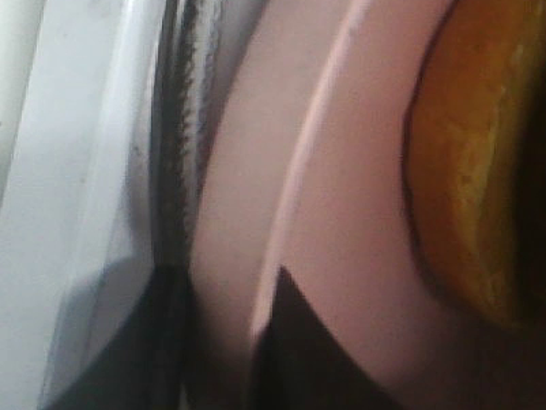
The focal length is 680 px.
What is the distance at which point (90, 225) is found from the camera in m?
0.120

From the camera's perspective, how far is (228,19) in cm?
12.4

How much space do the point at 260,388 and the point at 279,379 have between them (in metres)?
0.014

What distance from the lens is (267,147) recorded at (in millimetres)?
98

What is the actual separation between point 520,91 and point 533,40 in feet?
0.036

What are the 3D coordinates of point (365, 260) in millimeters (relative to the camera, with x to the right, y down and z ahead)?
(21, 13, 160)

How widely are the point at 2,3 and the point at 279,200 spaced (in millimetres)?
78

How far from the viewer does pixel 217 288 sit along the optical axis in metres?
0.104

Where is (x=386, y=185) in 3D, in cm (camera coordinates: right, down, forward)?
(2.6, -0.4, 15.8)

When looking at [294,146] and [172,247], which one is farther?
[172,247]

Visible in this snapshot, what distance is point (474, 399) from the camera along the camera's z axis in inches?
7.77

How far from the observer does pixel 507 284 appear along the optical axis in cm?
16.0

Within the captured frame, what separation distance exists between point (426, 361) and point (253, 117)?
107 mm

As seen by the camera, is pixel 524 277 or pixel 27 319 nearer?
pixel 27 319

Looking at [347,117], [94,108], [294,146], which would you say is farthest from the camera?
[347,117]

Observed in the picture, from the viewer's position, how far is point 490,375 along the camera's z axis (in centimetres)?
19.9

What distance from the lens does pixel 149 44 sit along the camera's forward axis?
118 mm
